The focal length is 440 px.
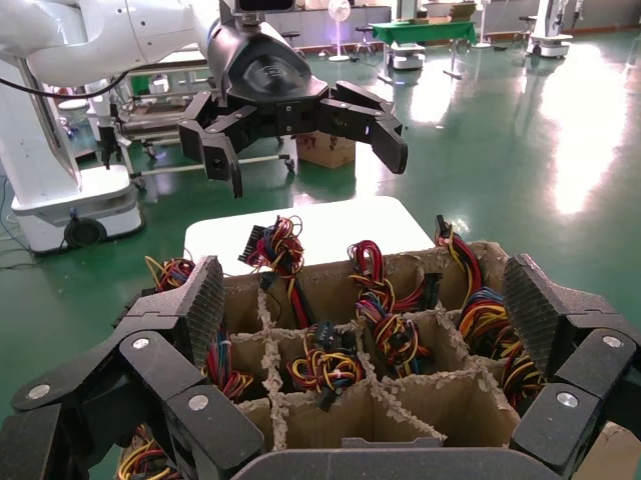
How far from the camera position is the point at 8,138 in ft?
6.794

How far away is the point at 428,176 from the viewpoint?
2963 mm

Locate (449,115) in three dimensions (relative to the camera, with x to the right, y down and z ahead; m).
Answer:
(1.198, -1.159, 4.029)

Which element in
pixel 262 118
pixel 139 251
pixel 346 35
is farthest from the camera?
pixel 346 35

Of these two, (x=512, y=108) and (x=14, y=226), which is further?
(x=512, y=108)

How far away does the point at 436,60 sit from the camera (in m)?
6.003

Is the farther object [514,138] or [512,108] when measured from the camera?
[512,108]

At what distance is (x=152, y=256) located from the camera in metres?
2.295

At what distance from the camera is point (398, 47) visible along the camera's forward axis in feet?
18.175

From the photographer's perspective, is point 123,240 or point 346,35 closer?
point 123,240

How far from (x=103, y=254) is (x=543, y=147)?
312.7 centimetres

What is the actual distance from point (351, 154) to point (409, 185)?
510 mm

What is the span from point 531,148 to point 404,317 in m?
3.360

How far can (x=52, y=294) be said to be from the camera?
6.778 feet

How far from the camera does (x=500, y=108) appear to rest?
164.01 inches

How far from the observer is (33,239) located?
90.19 inches

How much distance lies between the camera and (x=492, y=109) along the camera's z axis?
4.136 metres

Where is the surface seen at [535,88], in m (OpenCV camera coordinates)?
(2.350, -1.659, 4.697)

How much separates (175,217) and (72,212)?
0.543 metres

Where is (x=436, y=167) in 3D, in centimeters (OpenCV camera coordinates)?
(82.3, -51.5, 308.3)

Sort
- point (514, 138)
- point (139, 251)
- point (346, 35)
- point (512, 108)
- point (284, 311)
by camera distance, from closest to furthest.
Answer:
point (284, 311) < point (139, 251) < point (514, 138) < point (512, 108) < point (346, 35)

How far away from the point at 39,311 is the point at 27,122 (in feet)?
2.896

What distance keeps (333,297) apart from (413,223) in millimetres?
624
